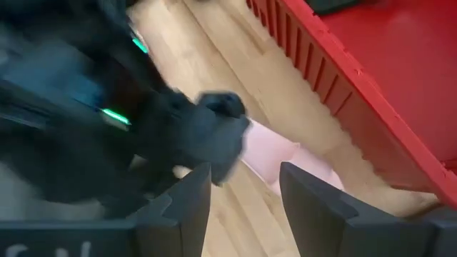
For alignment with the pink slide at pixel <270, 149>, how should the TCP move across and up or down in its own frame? Move the gripper 2.7 inches to the right and 5.3 inches down.
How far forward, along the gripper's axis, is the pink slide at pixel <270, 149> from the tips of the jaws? 11.9 inches along the approach axis.
